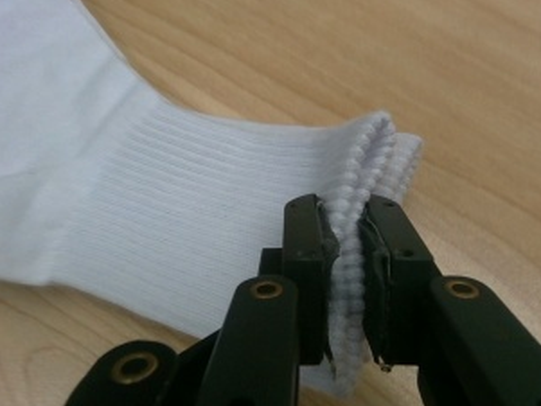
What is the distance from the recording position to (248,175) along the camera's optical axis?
13.0 cm

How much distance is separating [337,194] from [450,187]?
0.183 ft

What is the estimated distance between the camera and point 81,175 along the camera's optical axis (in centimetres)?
14.5

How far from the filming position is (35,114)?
0.171 m

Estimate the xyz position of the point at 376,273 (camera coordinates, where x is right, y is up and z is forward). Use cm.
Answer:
(2.1, -1.4, 7.6)

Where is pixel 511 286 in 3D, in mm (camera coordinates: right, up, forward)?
(77, -27, 117)

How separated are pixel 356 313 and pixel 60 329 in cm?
10.6

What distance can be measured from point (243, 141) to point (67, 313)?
8.4 centimetres

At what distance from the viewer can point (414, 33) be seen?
16.3 cm

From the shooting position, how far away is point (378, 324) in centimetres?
7.5

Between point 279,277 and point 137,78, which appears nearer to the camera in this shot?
point 279,277

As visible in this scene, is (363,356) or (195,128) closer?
(363,356)

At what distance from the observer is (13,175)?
0.504 feet

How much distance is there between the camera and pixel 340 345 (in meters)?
0.087

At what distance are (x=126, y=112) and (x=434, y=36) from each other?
13.1 centimetres

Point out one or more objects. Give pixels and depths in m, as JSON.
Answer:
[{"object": "white sock", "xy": [195, 187], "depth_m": 0.132}]

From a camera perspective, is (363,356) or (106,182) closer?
(363,356)

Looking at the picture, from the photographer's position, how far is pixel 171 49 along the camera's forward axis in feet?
0.593
